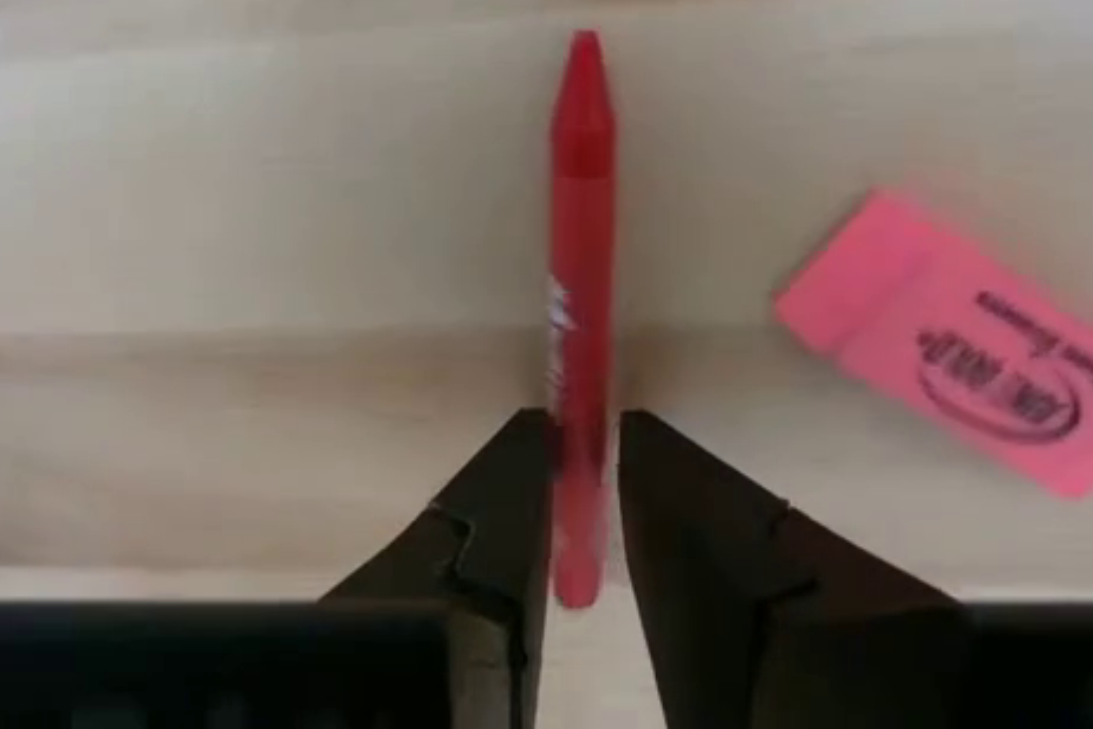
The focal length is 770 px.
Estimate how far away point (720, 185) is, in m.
0.090
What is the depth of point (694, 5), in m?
0.080
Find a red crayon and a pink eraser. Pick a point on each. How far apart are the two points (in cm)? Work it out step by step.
Red crayon: at (580, 233), depth ≈ 9.1 cm
Pink eraser: at (987, 372), depth ≈ 9.3 cm
Offset across the image ≈ 5.3 cm
Depth offset = 9.3 - 9.1 = 0.2 cm
Distance = √(offset across the image² + depth offset²) = √(5.3² + 0.2²) = 5.3 cm
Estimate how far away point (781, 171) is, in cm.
8.8
